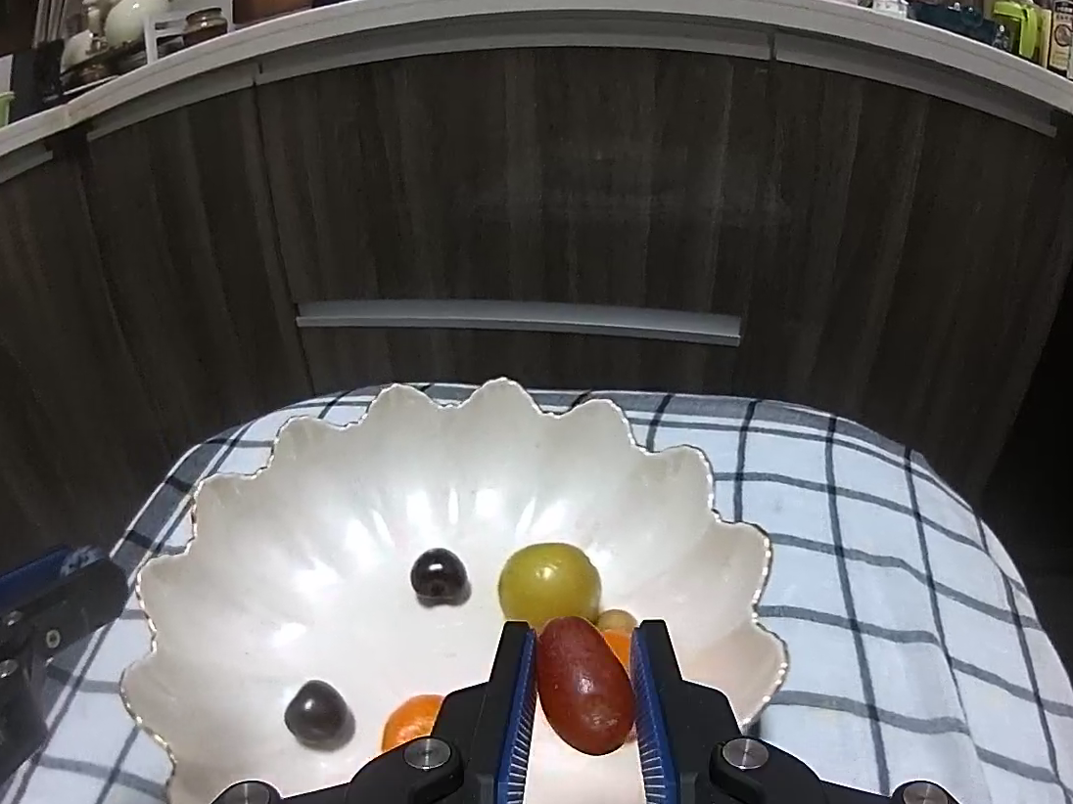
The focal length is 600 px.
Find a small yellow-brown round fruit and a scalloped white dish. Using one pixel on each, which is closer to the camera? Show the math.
Small yellow-brown round fruit: at (549, 581), depth ≈ 26.1 cm
Scalloped white dish: at (288, 586), depth ≈ 29.5 cm
Depths: 26.1 < 29.5
Answer: small yellow-brown round fruit
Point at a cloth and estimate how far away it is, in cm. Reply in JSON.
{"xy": [924, 665], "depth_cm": 26.2}
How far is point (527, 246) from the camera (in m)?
0.666
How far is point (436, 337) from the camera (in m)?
0.750
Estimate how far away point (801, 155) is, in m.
0.551
